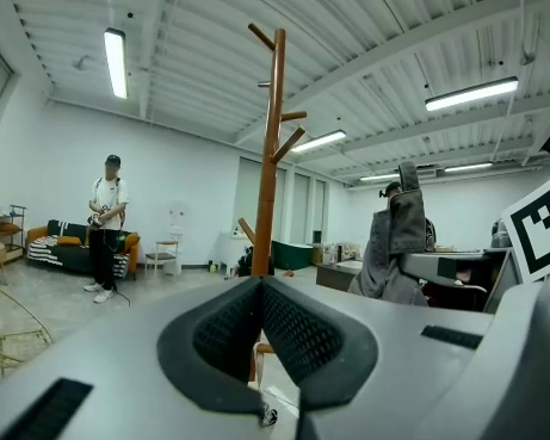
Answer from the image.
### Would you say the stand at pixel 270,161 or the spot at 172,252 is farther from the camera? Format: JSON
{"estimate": "spot at 172,252"}

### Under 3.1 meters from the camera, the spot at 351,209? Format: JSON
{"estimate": false}

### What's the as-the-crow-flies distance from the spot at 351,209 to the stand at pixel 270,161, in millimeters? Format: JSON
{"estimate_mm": 7084}

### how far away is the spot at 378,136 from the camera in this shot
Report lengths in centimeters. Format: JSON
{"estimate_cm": 392.2}

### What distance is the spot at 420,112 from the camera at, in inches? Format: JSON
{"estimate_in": 108.2}

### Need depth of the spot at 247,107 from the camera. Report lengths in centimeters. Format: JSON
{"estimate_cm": 325.5}

